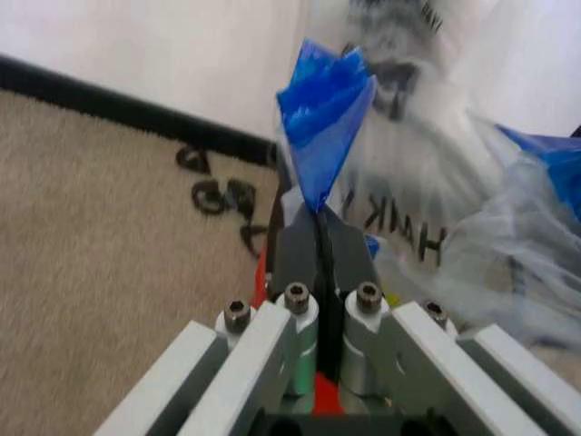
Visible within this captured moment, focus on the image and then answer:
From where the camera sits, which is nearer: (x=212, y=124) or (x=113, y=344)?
(x=113, y=344)

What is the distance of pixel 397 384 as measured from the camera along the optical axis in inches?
3.02

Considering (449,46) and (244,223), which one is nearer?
(449,46)

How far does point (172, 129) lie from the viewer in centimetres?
55.9

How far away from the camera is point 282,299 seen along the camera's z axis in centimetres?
9.3

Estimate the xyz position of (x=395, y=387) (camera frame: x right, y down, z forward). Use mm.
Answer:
(28, 33, 78)

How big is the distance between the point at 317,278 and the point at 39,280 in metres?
0.430

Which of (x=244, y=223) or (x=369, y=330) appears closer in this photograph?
(x=369, y=330)

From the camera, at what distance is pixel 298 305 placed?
0.289ft

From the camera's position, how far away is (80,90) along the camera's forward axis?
50.8cm

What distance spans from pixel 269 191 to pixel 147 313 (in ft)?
0.915

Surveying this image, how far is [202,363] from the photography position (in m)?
0.071

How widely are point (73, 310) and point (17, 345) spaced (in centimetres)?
5.5

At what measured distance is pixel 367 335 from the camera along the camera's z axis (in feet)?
0.279

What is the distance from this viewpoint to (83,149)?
0.497 m

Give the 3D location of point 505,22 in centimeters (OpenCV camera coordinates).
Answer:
(35.1, -24.0, 48.7)

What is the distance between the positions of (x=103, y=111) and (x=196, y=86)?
0.568 feet

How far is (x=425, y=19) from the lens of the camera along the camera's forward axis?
1.350 ft

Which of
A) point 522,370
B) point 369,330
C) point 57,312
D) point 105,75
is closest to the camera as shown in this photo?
point 522,370

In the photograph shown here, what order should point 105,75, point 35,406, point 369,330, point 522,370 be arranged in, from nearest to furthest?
1. point 522,370
2. point 369,330
3. point 35,406
4. point 105,75

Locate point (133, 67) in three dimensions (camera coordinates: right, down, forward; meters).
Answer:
(-0.259, -0.188, 0.493)

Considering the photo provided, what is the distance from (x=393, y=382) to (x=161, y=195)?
19.49 inches

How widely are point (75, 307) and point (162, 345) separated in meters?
0.113
